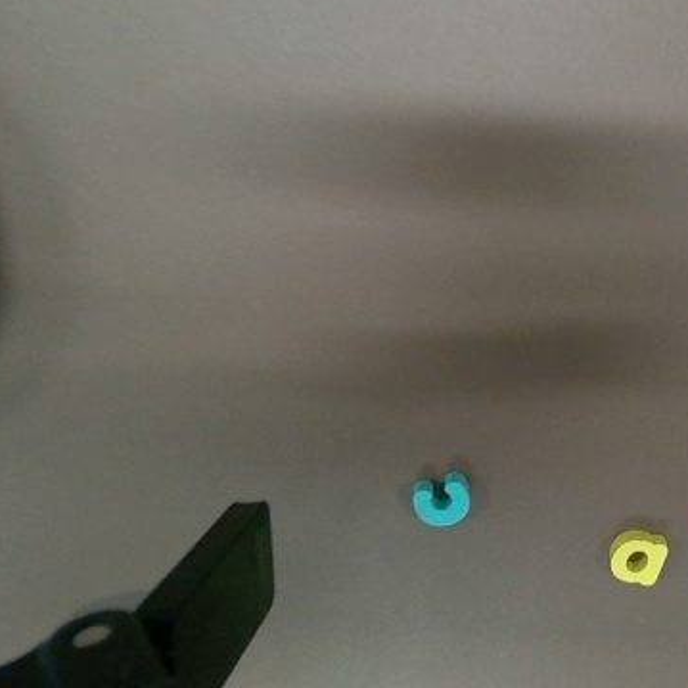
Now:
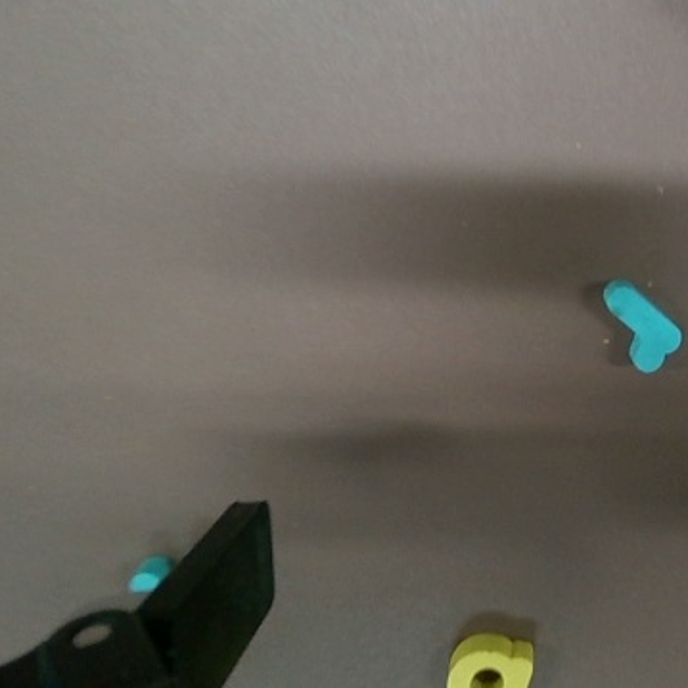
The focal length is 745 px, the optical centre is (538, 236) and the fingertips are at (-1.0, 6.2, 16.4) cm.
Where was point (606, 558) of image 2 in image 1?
out of view
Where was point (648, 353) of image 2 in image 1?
out of view
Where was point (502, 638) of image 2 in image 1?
[646, 532]
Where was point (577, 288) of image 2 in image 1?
out of view
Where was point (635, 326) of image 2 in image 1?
out of view
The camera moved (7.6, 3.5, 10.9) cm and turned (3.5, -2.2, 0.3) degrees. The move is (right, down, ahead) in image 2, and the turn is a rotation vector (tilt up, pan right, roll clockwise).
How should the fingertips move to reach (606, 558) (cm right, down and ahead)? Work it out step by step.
Same point in image 1: out of view, so can't triangulate
Depth by eye ≈ 22.7 cm
Right of the camera = (x - centre x) * depth / focal length = (606 - 538) * 22.7 / 745 = 2.1 cm
Down from the camera = (y - centre y) * depth / focal length = (558 - 236) * 22.7 / 745 = 9.8 cm
Offset = (right, down, depth) - fingertips = (2.1, 9.8, 22.7) - (-1.0, 6.2, 16.4) = (3.1, 3.6, 6.3) cm
Would closing now pinch that exact spot? no
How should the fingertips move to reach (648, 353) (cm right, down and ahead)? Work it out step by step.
Same point in image 1: out of view, so can't triangulate
Depth by eye ≈ 20.6 cm
Right of the camera = (x - centre x) * depth / focal length = (648 - 538) * 20.6 / 745 = 3.0 cm
Down from the camera = (y - centre y) * depth / focal length = (353 - 236) * 20.6 / 745 = 3.2 cm
Offset = (right, down, depth) - fingertips = (3.0, 3.2, 20.6) - (-1.0, 6.2, 16.4) = (4.0, -3.0, 4.2) cm
Would closing now pinch that exact spot? no
